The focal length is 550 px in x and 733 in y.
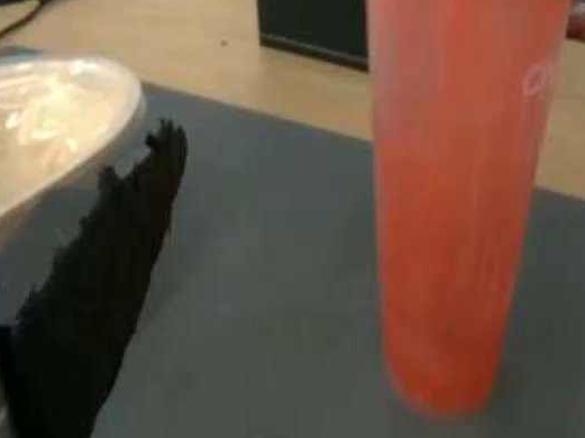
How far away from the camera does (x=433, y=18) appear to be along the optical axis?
0.160m

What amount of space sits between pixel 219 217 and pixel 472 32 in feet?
0.757

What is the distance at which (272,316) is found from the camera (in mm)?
299

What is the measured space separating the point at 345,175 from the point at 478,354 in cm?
17.1

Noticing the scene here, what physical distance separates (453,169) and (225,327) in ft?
0.504

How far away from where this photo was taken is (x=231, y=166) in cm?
39.9

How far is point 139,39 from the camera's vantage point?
1.926ft

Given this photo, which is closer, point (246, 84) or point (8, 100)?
point (8, 100)

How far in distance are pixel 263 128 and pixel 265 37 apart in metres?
0.140

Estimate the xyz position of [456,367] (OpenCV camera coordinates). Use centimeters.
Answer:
(7.0, 4.7, 23.0)

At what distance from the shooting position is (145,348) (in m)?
0.293

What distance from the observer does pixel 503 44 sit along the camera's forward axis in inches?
6.20

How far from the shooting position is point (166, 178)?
115 millimetres

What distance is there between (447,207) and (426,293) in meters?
0.036

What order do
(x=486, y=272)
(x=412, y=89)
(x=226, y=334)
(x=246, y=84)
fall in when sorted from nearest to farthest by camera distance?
(x=412, y=89)
(x=486, y=272)
(x=226, y=334)
(x=246, y=84)

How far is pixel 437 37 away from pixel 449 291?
81 mm

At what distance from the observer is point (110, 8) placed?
2.166ft

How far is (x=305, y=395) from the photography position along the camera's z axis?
10.34 inches

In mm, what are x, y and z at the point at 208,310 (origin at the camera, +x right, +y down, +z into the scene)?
(-44, 36, 306)

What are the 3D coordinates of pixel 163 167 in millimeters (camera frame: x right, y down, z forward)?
(-25, -8, 113)

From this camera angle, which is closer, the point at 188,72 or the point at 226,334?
the point at 226,334

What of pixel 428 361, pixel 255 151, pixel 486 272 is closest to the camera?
pixel 486 272
